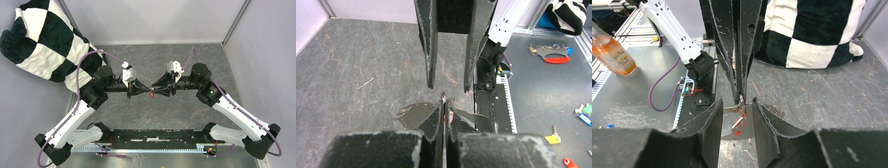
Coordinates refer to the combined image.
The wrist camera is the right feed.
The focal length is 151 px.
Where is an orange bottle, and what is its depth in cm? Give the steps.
Pixel: (613, 52)
Endpoints: (602, 63), (620, 44)
Apparent size = √((620 − 602)² + (63 − 44)²) = 26 px
True size ≈ 10.3 cm
Distance from the camera = focal length × true size ÷ apparent size = 151 × 10.3 ÷ 26 = 59.8 cm
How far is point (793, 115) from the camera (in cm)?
51.0
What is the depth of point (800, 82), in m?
0.589
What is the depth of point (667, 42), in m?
0.765
